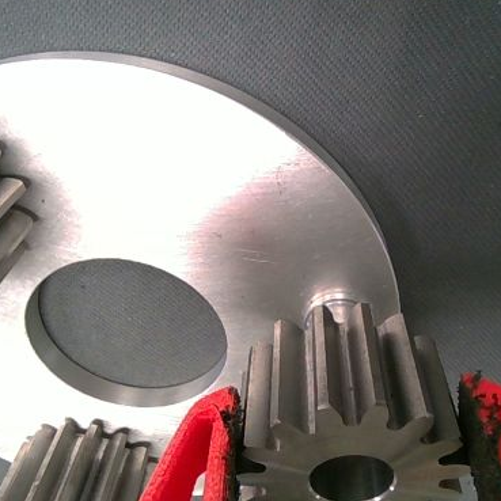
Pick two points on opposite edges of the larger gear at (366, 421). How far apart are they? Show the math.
True size: about 3.4 cm
Edge pixels: (245, 430), (454, 415)
Size in the image = sqrt((454 - 245)^2 + (430 - 415)^2) = 210 px
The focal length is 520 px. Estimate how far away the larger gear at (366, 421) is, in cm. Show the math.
Distance = focal length * true size / size in the image = 520 * 3.4 / 210 = 8.4 cm
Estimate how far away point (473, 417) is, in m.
0.082
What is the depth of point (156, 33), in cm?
9.7
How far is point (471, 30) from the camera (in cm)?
9.7
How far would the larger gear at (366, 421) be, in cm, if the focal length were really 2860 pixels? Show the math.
Distance = focal length * true size / size in the image = 2860 * 3.4 / 210 = 46.3 cm
